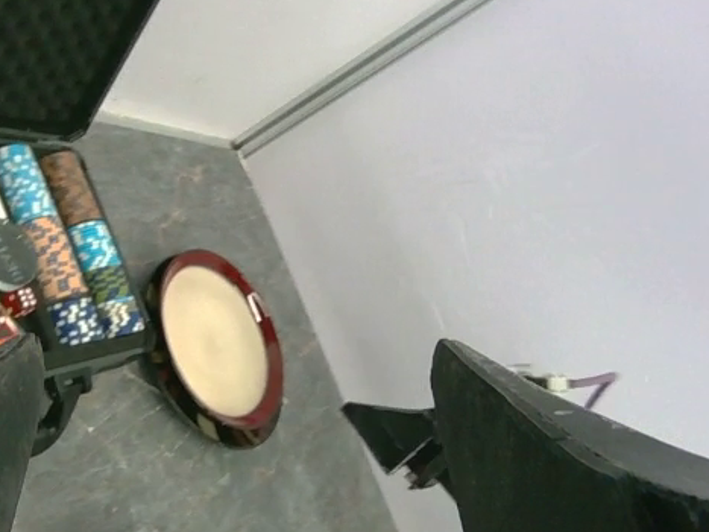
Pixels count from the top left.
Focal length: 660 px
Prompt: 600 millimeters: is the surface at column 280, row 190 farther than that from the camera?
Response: Yes.

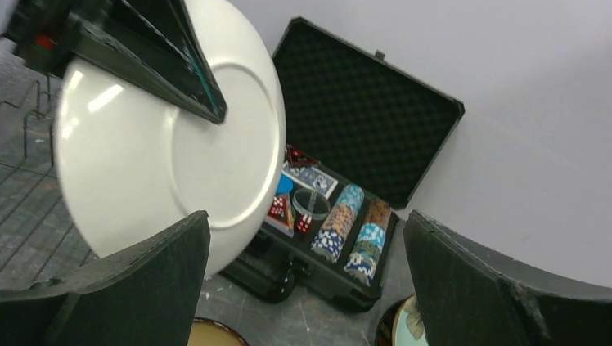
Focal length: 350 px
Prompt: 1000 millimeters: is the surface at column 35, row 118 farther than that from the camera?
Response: No.

